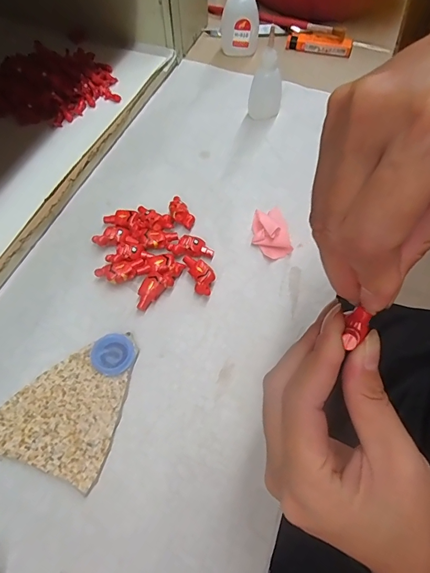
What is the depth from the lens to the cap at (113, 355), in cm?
26.9
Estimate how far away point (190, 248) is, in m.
0.307
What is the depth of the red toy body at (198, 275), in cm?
30.1
